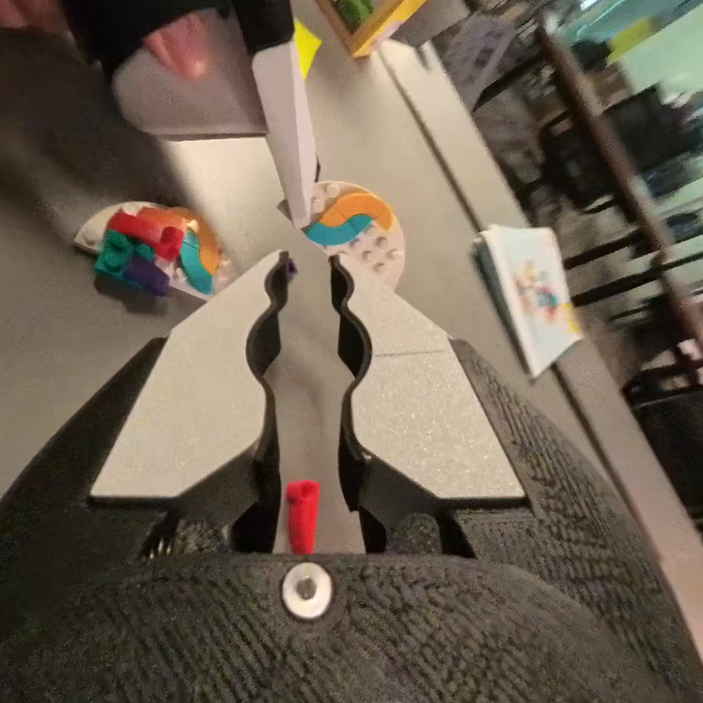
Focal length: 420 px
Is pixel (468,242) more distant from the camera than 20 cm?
yes
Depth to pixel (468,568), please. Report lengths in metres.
0.058 m
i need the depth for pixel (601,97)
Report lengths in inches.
192.9 in
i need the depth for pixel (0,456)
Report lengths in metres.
0.102 m
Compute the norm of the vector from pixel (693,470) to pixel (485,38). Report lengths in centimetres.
205.4 cm
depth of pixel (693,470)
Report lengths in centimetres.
182.0 cm
